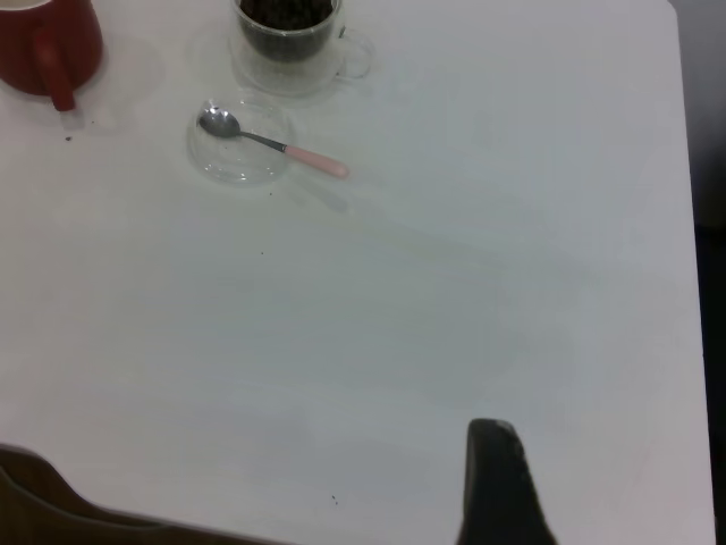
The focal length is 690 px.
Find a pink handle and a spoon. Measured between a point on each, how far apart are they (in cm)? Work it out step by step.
Pink handle: at (323, 164), depth ~ 56.6 cm
Spoon: at (216, 119), depth ~ 57.2 cm
Offset in the image plane ~ 9.6 cm
Depth offset = 57.2 - 56.6 = 0.6 cm
Straight-line distance = sqrt(offset in the image plane**2 + depth offset**2) = sqrt(9.6**2 + 0.6**2) = 9.6 cm
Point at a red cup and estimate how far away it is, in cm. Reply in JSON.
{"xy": [51, 42], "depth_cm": 51.0}
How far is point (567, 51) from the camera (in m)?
0.66
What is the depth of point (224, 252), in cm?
52.1
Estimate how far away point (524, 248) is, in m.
0.55
